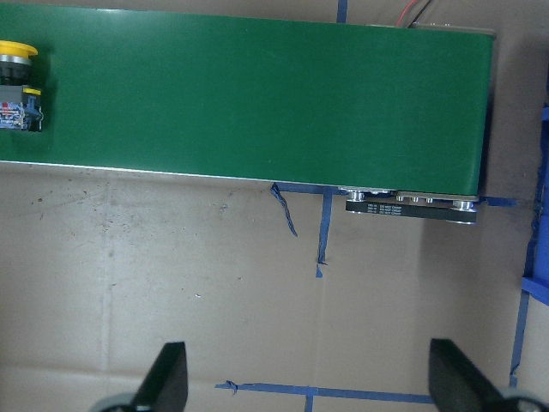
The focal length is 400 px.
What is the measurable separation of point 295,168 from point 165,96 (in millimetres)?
140

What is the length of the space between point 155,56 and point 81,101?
0.083 m

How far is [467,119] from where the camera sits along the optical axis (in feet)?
1.235

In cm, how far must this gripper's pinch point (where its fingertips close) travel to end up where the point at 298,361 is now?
33.8

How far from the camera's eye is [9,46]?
35.7cm

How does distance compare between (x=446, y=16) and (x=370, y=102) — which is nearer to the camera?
(x=370, y=102)

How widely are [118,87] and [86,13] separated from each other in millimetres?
74

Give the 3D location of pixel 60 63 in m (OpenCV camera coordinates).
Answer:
(-0.205, -0.135, 0.378)

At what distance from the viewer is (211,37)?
1.224 ft

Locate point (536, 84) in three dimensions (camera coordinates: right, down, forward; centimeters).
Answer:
(28.8, -13.5, 43.9)

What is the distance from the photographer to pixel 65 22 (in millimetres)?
374

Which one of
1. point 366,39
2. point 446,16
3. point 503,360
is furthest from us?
point 503,360

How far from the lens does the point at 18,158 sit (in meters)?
0.384

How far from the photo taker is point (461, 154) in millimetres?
379

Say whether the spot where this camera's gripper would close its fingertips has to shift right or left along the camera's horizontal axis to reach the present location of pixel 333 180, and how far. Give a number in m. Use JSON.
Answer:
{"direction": "right", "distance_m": 0.043}

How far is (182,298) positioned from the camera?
46.9cm

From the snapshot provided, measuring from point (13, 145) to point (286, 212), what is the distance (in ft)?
0.929

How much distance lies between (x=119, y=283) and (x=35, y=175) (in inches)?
6.19

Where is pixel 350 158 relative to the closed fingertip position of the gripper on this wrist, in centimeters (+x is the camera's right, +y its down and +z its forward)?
(5.9, -10.3, 22.0)

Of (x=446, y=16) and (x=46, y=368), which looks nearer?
(x=446, y=16)

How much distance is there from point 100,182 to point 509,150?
464 mm

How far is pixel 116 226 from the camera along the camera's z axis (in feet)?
1.516

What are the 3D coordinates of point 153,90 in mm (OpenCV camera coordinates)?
(-116, -109, 378)

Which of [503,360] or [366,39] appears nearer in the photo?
[366,39]

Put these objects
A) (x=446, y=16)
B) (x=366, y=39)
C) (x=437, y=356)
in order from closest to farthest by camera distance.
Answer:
(x=437, y=356)
(x=366, y=39)
(x=446, y=16)

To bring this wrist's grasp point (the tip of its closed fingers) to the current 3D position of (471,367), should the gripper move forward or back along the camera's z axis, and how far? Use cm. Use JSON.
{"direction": "back", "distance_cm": 3.8}

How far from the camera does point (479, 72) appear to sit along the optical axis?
372 millimetres
